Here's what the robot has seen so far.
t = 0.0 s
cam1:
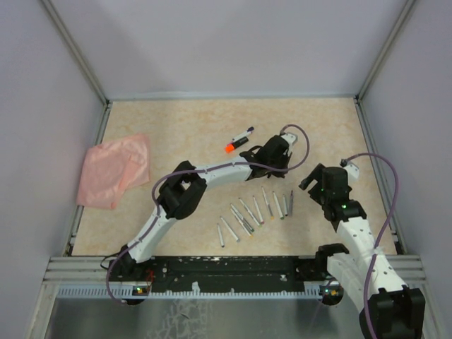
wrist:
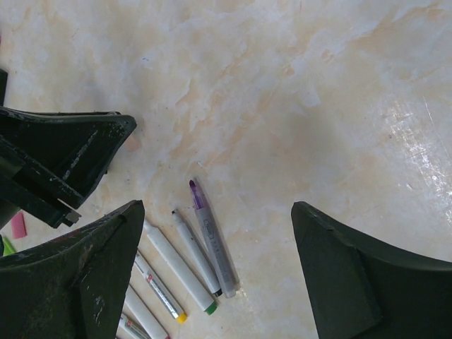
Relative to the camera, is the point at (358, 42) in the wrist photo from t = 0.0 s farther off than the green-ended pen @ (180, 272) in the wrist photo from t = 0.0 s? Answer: no
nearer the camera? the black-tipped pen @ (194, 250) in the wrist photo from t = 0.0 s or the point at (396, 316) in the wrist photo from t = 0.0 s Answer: the point at (396, 316) in the wrist photo from t = 0.0 s
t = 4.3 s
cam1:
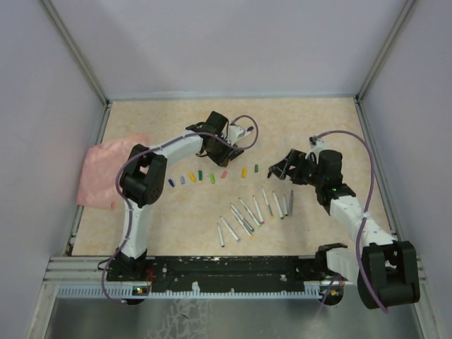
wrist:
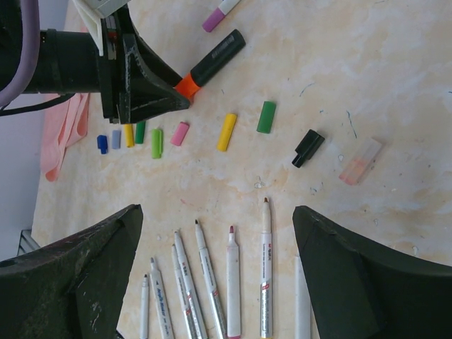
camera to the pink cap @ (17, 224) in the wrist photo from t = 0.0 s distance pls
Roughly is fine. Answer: 14in
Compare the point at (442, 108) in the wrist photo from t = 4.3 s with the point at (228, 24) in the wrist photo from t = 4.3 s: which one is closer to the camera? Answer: the point at (442, 108) in the wrist photo from t = 4.3 s
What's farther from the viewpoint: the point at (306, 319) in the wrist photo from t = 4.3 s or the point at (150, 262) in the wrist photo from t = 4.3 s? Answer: the point at (150, 262) in the wrist photo from t = 4.3 s
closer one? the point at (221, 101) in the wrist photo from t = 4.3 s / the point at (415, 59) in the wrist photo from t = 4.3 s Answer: the point at (415, 59) in the wrist photo from t = 4.3 s
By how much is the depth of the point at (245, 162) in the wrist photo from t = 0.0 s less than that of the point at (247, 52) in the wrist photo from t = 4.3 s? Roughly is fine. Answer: 3in
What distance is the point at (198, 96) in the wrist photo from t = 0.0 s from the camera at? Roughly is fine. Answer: 9in
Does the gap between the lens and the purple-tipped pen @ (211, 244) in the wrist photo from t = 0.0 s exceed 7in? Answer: yes
